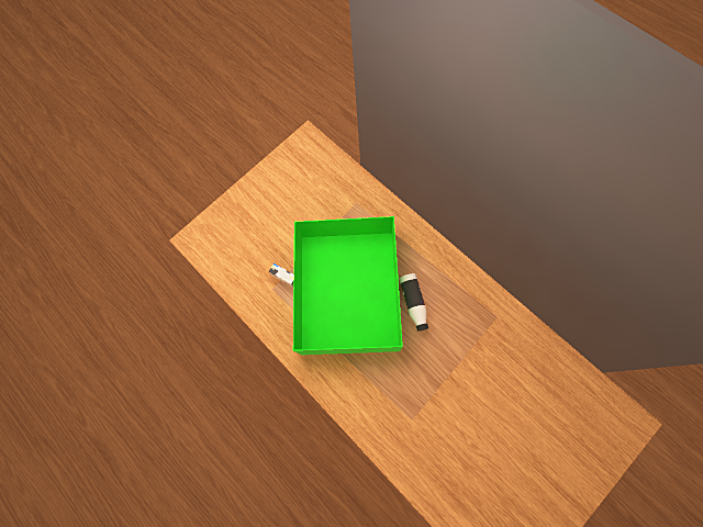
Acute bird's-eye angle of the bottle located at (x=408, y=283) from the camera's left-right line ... 76°
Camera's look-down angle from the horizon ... 73°
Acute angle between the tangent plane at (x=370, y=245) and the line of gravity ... 90°
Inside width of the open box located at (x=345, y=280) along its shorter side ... 9.9 in
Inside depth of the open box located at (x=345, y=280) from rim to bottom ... 4.4 in
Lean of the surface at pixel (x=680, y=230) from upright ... 0°
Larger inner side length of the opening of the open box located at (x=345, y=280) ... 12.7 in
